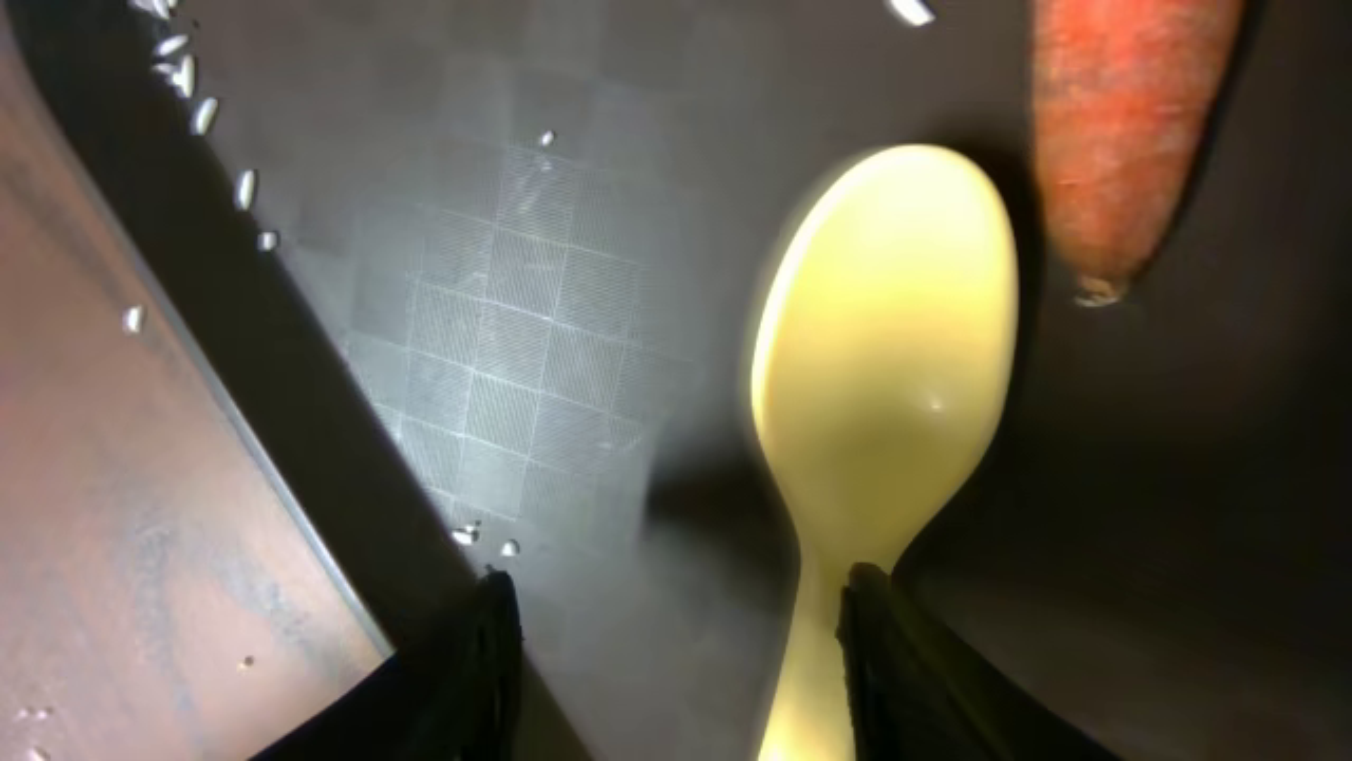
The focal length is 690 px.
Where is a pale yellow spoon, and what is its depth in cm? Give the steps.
Position in the image: (884, 337)
Opposite edges: (759, 440), (971, 470)
Apparent size = √((971 - 759)² + (470 - 440)²) = 214 px
True size ≈ 3.0 cm
Distance = focal length · true size / apparent size = 690 · 3.0 / 214 = 9.7 cm
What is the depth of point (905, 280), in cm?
9.2
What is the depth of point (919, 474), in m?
0.098
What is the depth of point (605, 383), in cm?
11.2
